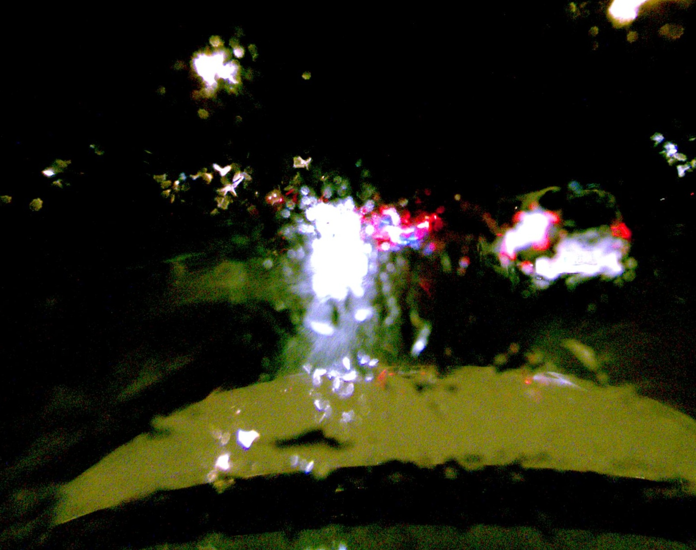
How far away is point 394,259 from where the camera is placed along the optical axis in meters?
12.5

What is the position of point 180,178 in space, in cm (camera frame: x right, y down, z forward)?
(-716, -414, 1950)

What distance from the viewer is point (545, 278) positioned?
604 cm

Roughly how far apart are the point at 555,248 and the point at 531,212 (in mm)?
628

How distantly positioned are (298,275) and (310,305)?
14.7ft

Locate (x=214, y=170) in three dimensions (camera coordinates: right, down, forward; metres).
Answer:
(-9.02, -7.02, 30.29)

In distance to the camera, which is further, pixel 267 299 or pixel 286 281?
pixel 286 281

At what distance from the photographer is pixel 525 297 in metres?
6.14

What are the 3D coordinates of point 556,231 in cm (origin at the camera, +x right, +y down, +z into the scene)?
(302, -58, 591)

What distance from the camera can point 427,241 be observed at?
12.4 meters

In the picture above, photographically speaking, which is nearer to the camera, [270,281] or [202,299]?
[202,299]

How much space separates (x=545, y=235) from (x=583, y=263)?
2.25 feet

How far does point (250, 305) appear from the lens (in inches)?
264

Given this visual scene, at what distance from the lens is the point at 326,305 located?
774cm

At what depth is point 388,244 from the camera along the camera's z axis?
496 inches

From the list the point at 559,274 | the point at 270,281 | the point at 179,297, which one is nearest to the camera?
the point at 559,274

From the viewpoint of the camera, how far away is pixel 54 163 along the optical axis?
543 inches

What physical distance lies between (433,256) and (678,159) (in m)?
62.2

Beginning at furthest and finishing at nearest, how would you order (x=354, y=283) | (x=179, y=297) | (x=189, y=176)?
1. (x=189, y=176)
2. (x=354, y=283)
3. (x=179, y=297)

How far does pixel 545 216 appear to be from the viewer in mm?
6026

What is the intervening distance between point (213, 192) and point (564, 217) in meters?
27.5

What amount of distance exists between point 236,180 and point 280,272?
19861 mm

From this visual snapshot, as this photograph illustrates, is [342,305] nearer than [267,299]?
Yes
